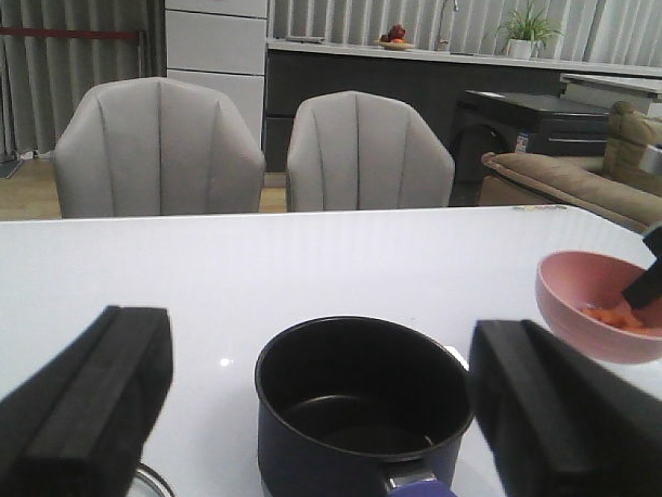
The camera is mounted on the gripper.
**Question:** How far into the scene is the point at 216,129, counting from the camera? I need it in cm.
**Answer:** 130.8 centimetres

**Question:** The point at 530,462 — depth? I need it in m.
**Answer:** 0.080 metres

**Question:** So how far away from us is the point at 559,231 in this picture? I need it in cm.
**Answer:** 103.2 centimetres

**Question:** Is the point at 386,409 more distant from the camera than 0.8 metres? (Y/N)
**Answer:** N

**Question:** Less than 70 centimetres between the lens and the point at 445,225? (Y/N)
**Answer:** N

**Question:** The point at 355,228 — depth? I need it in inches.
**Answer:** 37.3 inches

